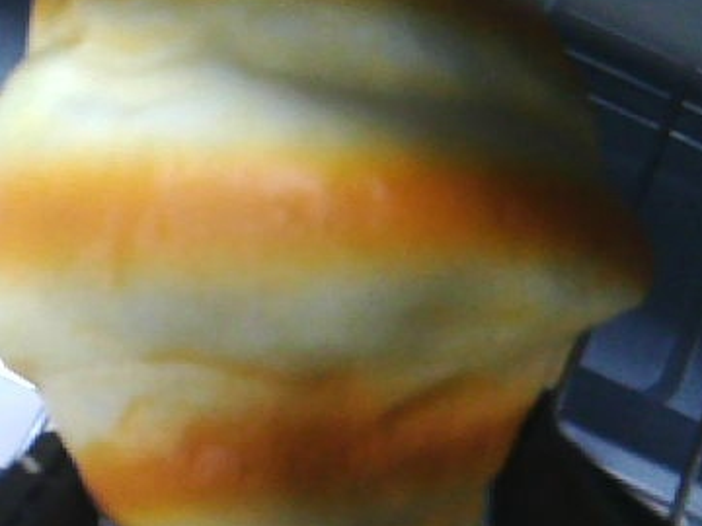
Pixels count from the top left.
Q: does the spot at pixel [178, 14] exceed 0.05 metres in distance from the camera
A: Yes.
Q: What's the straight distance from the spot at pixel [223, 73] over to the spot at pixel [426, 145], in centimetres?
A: Just about 2 centimetres.
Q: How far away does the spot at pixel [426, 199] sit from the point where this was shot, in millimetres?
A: 89 millimetres, roughly.
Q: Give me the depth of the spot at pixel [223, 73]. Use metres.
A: 0.09 metres, roughly.
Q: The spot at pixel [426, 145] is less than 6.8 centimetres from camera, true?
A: No.
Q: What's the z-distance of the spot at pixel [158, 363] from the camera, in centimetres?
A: Maybe 9 centimetres.
